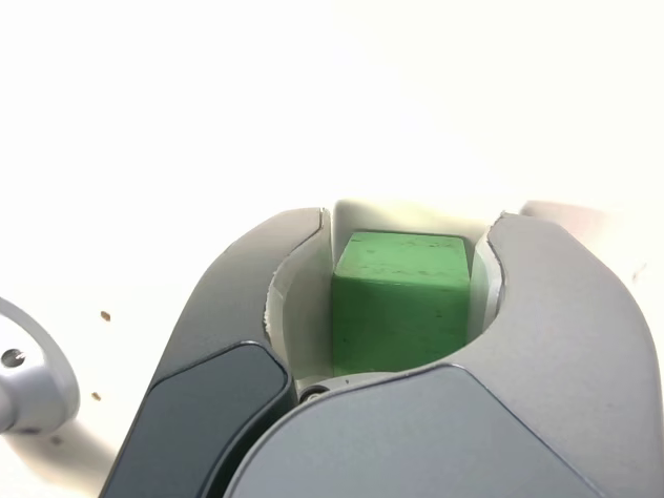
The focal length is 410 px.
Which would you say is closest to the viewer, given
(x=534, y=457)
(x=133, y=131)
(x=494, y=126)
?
(x=534, y=457)

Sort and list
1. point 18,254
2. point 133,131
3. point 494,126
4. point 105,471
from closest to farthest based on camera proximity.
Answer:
point 494,126
point 133,131
point 18,254
point 105,471

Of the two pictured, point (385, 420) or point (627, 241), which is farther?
point (627, 241)

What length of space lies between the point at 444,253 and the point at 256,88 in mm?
90

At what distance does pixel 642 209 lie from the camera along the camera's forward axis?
136 millimetres

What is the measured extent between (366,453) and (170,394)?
1.34 inches

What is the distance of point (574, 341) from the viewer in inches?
2.56

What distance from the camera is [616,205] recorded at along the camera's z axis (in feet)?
0.451

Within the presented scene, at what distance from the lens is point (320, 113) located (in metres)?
0.149

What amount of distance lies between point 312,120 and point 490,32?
6.4 cm

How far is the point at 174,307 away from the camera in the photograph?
0.206 m

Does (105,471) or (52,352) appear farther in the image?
(105,471)

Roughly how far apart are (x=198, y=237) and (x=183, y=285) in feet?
0.096

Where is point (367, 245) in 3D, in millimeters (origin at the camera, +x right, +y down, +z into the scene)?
(12, -1, 139)

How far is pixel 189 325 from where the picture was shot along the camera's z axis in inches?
3.12

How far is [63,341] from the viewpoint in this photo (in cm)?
23.9

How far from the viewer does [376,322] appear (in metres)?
0.118

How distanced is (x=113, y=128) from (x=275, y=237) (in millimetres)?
118

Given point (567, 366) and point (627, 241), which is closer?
point (567, 366)

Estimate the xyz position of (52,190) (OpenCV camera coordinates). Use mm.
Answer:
(-135, -28, 196)

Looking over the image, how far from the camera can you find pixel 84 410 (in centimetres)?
26.1

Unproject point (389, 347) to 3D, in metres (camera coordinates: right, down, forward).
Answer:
(0.017, 0.028, 0.119)

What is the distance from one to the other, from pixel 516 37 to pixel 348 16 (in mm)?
53
